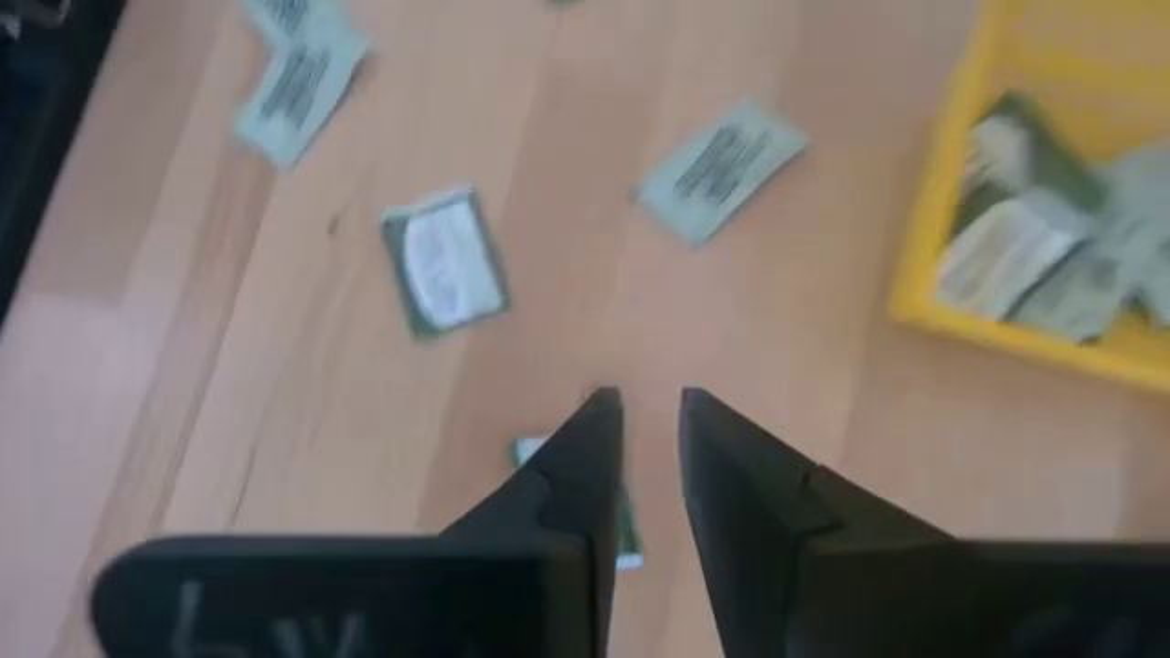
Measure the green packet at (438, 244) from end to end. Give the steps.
Actual span ≈ 5.1 cm
Edge pixels: (424, 200), (464, 323)
Span in pixels = √((464 - 424)² + (323 - 200)²) = 129 px
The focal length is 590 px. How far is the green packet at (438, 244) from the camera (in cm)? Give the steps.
Depth = focal length · actual span / span in pixels = 590 · 5.1 / 129 = 23.3 cm
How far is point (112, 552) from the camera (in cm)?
21.4
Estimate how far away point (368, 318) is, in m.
0.22
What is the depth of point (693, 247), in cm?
22.1
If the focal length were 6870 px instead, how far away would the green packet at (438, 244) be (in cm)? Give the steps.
Depth = focal length · actual span / span in pixels = 6870 · 5.1 / 129 = 271.6 cm
